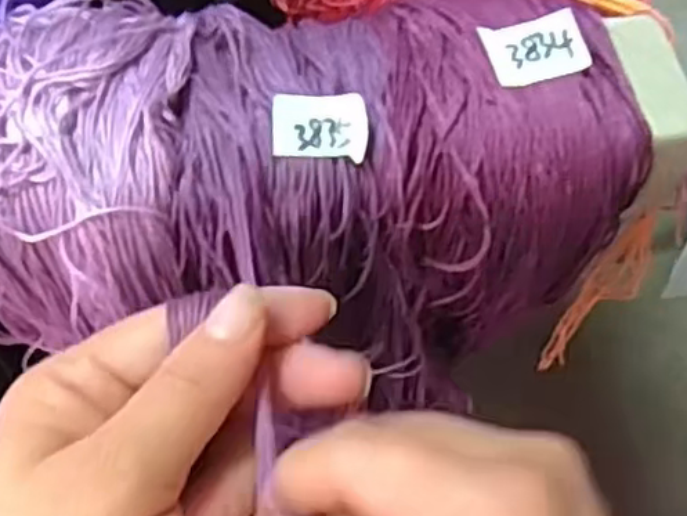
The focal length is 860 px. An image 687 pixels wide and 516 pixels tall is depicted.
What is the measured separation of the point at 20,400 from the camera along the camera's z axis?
0.19 meters

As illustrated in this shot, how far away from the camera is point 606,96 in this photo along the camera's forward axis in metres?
0.26

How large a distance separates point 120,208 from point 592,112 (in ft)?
0.45

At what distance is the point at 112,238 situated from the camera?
236 mm

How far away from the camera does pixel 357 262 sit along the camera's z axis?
266mm

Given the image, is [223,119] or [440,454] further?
[223,119]

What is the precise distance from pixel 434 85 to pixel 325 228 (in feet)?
0.17

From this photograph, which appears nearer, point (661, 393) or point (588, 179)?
point (588, 179)

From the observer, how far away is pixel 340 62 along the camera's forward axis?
0.846ft

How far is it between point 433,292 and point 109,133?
0.364 feet

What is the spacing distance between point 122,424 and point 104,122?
0.10m

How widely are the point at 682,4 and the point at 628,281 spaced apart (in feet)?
3.04

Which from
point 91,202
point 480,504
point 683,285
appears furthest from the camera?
point 683,285

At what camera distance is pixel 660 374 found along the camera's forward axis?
1.41 m

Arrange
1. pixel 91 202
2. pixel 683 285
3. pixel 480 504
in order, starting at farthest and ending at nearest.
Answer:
pixel 683 285
pixel 91 202
pixel 480 504

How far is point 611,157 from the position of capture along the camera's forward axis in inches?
10.03

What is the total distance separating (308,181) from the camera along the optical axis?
24.4cm

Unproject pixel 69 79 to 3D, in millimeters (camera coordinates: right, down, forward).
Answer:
(-78, -51, 240)

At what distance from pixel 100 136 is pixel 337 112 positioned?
0.07m

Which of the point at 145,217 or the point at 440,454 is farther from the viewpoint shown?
the point at 145,217

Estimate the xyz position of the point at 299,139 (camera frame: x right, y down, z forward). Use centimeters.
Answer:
(-1.3, -3.4, 24.2)

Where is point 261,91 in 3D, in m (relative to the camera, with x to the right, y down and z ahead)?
(-0.024, -0.048, 0.247)

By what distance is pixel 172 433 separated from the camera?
0.579 feet
